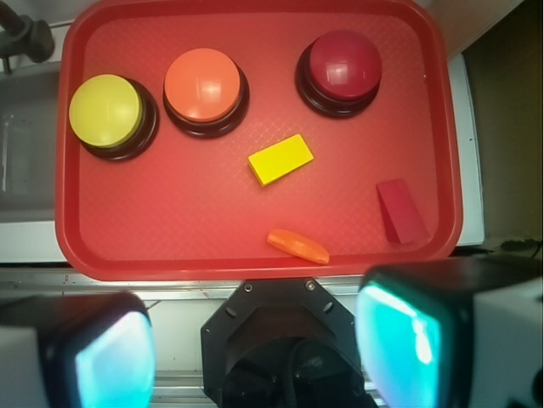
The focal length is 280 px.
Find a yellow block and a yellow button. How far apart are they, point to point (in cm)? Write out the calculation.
Yellow block: pixel (276, 161), depth ≈ 26.9 cm
Yellow button: pixel (106, 104), depth ≈ 25.3 cm
Offset across the image ≈ 16.7 cm
Depth offset = 26.9 - 25.3 = 1.6 cm
Straight-line distance = sqrt(offset across the image^2 + depth offset^2) = sqrt(16.7^2 + 1.6^2) = 16.8 cm
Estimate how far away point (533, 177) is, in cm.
23.8
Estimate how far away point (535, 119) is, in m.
0.230
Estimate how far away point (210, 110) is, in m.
0.256
